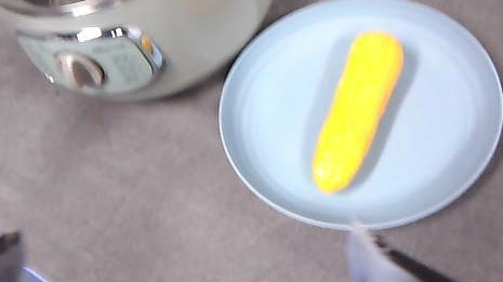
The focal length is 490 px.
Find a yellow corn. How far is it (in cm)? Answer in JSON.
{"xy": [357, 110], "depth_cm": 34.6}
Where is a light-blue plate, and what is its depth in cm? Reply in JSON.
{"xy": [452, 97], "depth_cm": 36.4}
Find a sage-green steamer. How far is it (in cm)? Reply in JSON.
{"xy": [203, 11], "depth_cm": 36.0}
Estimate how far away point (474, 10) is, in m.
0.396
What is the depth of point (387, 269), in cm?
11.2
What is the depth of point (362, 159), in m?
0.346
